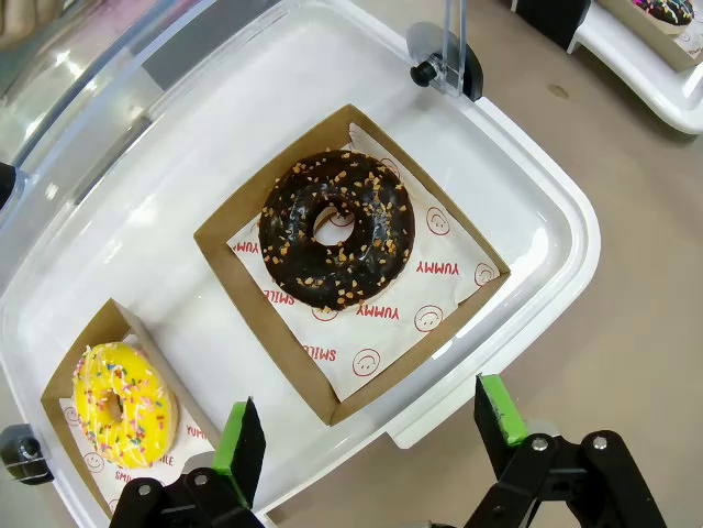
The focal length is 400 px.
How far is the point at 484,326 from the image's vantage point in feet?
0.71

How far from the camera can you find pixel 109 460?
0.23 m

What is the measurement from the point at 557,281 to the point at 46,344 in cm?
41.1

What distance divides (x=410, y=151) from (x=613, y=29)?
21.9cm

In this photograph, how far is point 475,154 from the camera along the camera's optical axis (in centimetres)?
23.6

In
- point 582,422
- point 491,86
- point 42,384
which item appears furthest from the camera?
point 42,384

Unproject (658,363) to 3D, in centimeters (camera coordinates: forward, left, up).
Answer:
(21.2, -21.3, -6.5)

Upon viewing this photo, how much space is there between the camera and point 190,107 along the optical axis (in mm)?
287

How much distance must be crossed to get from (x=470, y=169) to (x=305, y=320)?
139 millimetres

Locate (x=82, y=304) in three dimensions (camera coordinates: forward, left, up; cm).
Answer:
(28.2, 22.6, -2.9)

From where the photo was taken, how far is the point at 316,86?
0.883ft

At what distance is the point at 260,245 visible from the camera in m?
0.23

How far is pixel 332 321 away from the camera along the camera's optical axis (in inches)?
9.56

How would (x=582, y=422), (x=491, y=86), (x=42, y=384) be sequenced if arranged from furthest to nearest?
(x=42, y=384) > (x=491, y=86) > (x=582, y=422)

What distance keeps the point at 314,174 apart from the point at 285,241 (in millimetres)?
42

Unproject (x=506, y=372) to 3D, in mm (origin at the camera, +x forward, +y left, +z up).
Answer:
(230, -97, -64)

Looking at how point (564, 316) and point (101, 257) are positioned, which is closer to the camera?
point (564, 316)

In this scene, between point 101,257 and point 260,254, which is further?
point 101,257

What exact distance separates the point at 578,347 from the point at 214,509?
23.1cm

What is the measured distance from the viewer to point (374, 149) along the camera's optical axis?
239 mm

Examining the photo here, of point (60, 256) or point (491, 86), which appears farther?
point (60, 256)

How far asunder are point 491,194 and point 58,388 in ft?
1.19

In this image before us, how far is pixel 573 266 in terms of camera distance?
20.8 centimetres
